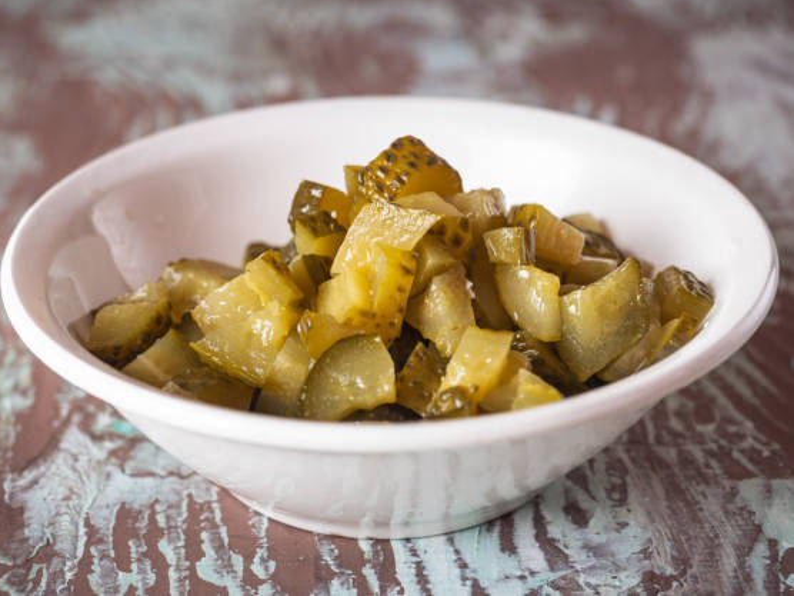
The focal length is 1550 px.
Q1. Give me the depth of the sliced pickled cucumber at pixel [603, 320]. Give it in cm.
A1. It's roughly 30 cm from the lens.

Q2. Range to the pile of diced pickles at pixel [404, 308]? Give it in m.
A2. Roughly 0.30 m.

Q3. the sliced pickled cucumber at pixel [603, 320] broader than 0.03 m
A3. nope

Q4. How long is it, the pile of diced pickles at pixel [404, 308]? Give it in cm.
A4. Roughly 12 cm at its longest.

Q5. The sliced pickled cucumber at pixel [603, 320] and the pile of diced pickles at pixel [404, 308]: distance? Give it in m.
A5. Roughly 0.04 m.

